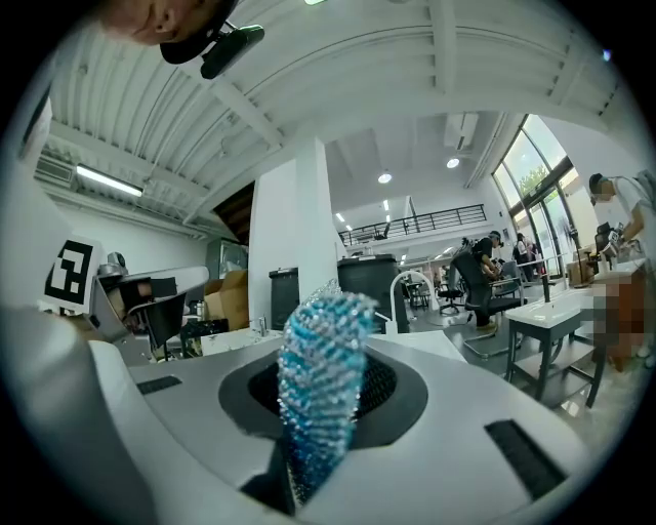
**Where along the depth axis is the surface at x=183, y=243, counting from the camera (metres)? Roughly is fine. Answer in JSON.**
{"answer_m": 2.98}

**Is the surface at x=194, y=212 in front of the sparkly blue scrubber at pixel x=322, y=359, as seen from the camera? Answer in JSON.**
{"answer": false}

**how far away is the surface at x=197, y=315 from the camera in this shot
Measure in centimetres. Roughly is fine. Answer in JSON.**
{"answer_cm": 155}

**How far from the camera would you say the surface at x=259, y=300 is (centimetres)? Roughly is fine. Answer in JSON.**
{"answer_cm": 161}

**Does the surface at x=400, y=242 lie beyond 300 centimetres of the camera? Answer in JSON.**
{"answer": true}

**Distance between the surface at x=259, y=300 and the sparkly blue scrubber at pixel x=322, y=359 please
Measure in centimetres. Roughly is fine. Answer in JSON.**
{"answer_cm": 176}

